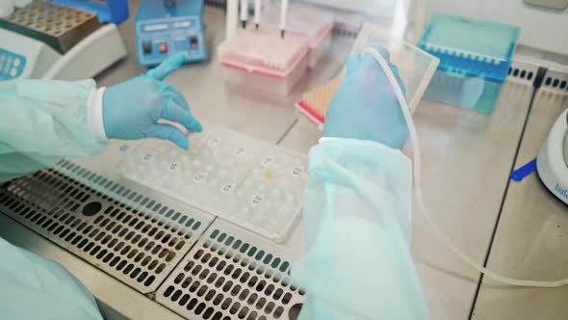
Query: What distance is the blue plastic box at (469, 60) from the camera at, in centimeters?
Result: 87.1 centimeters.
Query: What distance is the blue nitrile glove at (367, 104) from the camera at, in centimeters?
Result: 70.4 centimeters.
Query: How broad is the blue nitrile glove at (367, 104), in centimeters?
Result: 9.7 centimeters wide.
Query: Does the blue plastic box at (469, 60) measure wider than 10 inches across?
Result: No.
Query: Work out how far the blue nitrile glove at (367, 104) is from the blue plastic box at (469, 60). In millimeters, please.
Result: About 247 millimeters, straight-line.
